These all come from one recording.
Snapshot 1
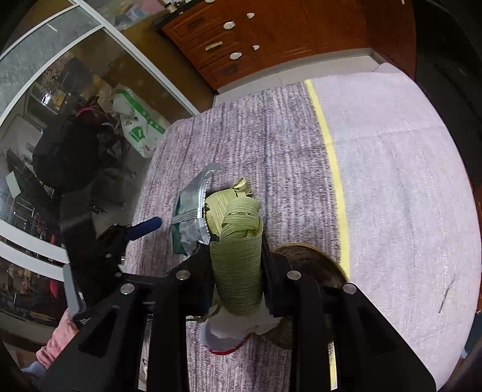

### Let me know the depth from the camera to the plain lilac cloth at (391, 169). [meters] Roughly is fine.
0.16

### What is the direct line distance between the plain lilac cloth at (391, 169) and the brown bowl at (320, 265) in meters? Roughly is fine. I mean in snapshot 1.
0.14

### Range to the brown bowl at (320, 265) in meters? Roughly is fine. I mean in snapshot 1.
0.14

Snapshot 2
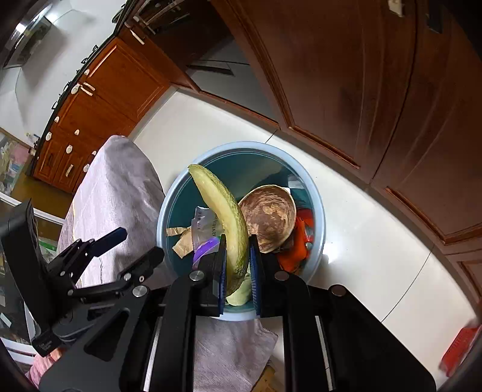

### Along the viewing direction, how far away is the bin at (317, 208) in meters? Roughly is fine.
0.18

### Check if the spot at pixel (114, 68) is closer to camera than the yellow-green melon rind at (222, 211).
No.

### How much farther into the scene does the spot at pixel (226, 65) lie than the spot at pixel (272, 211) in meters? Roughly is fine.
0.19

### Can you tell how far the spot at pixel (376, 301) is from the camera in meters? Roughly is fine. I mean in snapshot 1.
0.12

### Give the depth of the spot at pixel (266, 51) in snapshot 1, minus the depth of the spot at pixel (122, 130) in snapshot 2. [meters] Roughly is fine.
-0.26

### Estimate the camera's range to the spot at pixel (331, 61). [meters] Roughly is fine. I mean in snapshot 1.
0.91

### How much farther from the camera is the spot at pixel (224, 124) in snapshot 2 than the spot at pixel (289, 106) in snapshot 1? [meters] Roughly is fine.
0.64

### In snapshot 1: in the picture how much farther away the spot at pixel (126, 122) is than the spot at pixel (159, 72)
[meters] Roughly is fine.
0.17

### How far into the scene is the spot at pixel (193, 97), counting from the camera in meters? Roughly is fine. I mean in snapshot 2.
1.14

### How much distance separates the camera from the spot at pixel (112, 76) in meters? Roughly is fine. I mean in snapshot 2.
0.87

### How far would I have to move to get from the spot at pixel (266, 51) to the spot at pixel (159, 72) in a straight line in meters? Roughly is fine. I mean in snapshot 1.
0.68

